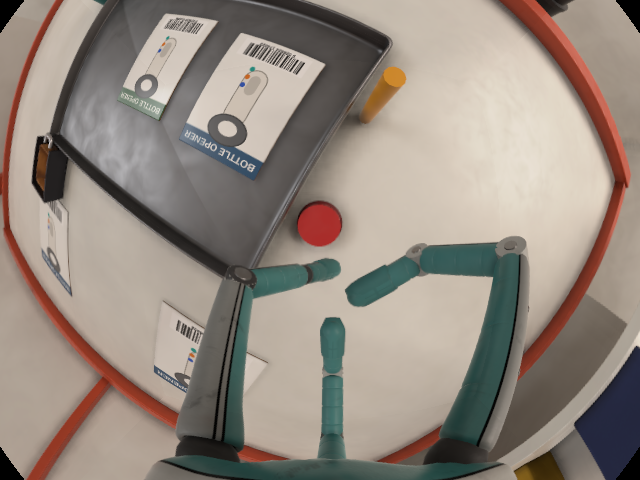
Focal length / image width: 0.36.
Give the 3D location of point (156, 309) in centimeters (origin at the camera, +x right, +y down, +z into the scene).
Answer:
(-30.8, 13.1, 34.2)

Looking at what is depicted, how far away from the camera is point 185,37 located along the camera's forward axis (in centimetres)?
19.8

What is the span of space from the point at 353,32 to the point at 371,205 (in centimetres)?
22.7

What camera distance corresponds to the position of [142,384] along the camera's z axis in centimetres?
44.4

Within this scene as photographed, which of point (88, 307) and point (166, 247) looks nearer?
point (166, 247)

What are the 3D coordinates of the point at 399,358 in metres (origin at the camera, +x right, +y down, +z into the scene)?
(0.139, 0.207, 0.347)

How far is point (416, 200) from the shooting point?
0.269m

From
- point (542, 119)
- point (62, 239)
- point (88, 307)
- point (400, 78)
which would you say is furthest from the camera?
point (88, 307)

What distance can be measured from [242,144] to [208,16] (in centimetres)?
23.1

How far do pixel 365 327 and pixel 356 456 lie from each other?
592 mm

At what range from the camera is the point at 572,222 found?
25.8cm

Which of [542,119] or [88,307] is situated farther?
[88,307]

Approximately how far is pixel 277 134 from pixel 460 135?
23.4 centimetres

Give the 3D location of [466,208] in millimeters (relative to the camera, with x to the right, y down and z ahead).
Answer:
(201, -43, 268)

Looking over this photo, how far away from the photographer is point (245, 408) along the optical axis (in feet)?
1.371

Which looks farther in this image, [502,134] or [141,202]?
[141,202]

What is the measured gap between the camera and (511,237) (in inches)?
2.75

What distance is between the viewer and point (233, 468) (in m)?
0.020

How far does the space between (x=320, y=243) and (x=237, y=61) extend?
0.851ft

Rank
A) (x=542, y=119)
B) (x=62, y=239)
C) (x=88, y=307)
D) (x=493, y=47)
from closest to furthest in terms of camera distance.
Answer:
1. (x=493, y=47)
2. (x=542, y=119)
3. (x=62, y=239)
4. (x=88, y=307)

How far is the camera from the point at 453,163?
25.2 cm

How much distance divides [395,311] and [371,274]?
236 millimetres

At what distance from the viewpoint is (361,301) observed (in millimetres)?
114
